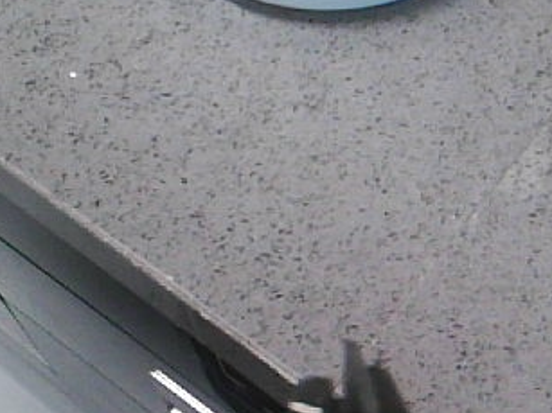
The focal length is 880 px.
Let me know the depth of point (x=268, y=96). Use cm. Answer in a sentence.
The camera sees point (x=268, y=96) at a depth of 38.1 centimeters.
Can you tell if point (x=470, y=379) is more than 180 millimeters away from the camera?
Yes
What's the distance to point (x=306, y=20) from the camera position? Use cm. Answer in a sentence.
Point (x=306, y=20) appears at a camera distance of 40.2 centimeters.
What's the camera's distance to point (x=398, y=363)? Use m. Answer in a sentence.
Point (x=398, y=363) appears at a camera distance of 0.316 meters.
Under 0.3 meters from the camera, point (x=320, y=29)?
No
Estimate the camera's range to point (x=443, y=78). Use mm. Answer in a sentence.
Point (x=443, y=78) sits 382 millimeters from the camera.
